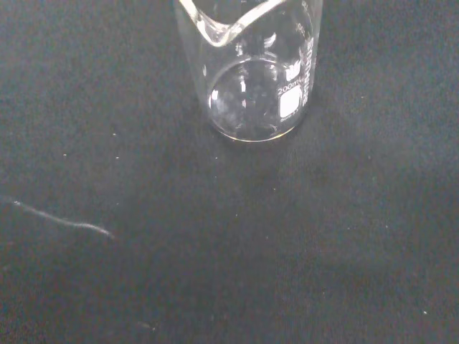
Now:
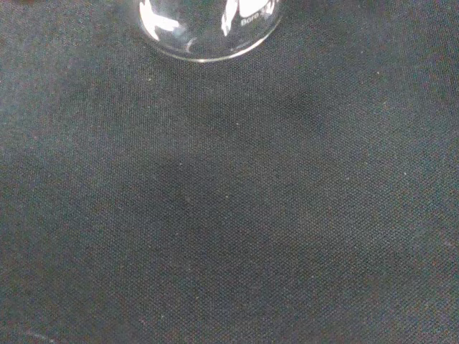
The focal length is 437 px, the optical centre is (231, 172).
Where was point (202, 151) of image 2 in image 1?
[254, 206]
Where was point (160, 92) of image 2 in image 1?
[225, 164]
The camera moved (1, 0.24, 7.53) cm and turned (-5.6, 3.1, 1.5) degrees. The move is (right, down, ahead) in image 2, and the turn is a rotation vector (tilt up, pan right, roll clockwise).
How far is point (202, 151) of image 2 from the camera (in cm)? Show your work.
In image 1: (254, 206)
Lens distortion: small
With the camera's turn undone = (254, 206) rotated by (5.6, -3.1, -1.5) degrees = (231, 163)
Parallax in x = 231 - 202 = 29 px
Pixels from centre = 231 - 231 = 0 px
Depth = (focal length * move right - pixels from centre * move ahead) / parallax = (437 * 1 - 0 * 7.53) / 29 = (437 - 0) / 29 = 437 / 29 = 15.1 cm
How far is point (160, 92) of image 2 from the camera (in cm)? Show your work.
In image 1: (225, 164)
Lens distortion: small
With the camera's turn undone = (225, 164) rotated by (5.6, -3.1, -1.5) degrees = (200, 121)
Parallax in x = 200 - 160 = 40 px
Pixels from centre = 200 - 231 = -31 px
Depth = (focal length * move right - pixels from centre * move ahead) / parallax = (437 * 1 - (-31) * 7.53) / 40 = (437 - (-233.43)) / 40 = 670.43 / 40 = 16.8 cm
